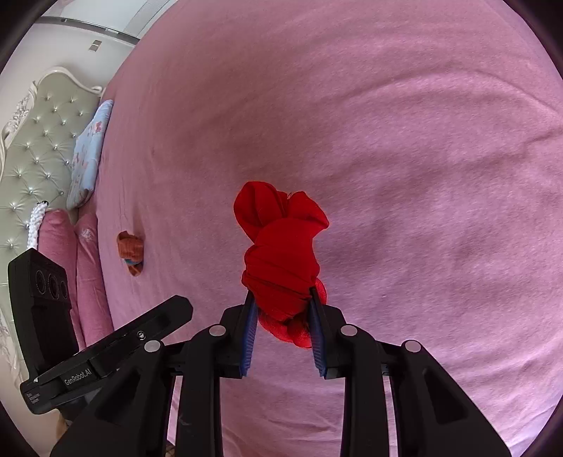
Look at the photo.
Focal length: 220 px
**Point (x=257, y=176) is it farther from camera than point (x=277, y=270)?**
yes

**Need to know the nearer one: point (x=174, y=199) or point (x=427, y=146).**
point (x=427, y=146)

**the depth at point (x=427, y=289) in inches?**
4.4 inches

